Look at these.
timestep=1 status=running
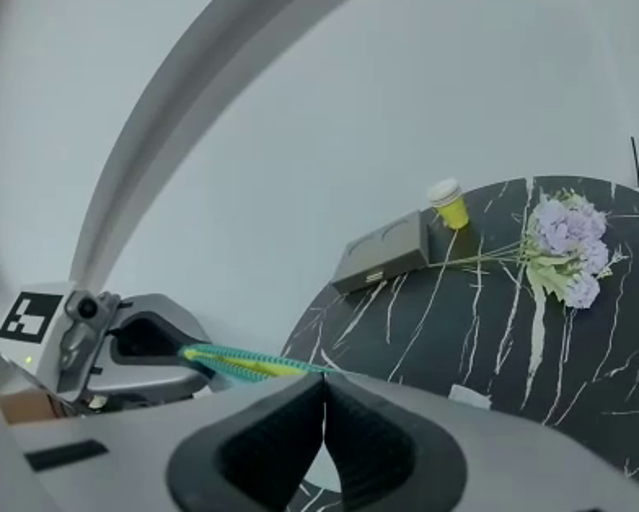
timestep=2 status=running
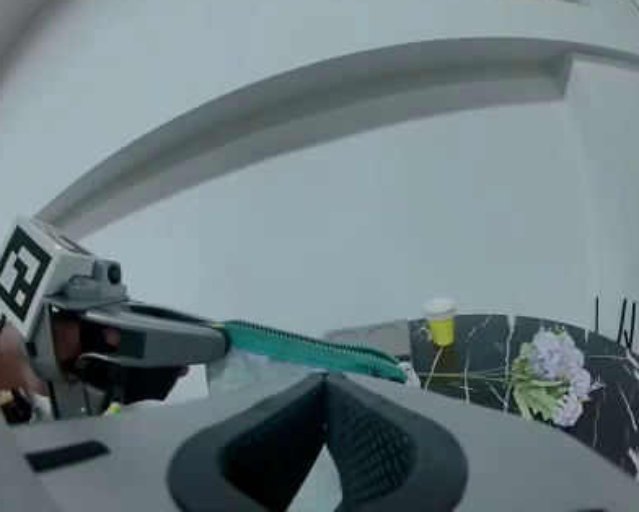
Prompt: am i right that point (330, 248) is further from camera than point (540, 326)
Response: Yep.

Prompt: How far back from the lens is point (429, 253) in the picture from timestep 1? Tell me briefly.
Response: The depth is 52.3 centimetres.

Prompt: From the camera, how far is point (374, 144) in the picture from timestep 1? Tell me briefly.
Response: It's roughly 63.0 centimetres from the lens.

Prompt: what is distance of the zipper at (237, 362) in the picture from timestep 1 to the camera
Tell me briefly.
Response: The depth is 13.7 centimetres.

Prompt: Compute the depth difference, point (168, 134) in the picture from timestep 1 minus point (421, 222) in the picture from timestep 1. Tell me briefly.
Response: Point (168, 134) in the picture from timestep 1 sits 14.0 centimetres further back.

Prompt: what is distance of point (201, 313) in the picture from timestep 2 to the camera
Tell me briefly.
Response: I'd say 80.3 centimetres.

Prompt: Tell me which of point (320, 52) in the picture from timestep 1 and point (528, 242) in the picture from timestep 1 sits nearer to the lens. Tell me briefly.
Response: Point (528, 242) in the picture from timestep 1 is the nearer one.

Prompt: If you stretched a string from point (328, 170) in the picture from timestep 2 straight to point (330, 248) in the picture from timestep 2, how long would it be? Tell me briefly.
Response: approx 23.4 centimetres

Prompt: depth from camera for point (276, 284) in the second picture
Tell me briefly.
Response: Its depth is about 75.8 centimetres.

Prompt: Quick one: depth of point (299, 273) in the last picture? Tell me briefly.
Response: 74.7 centimetres or so.

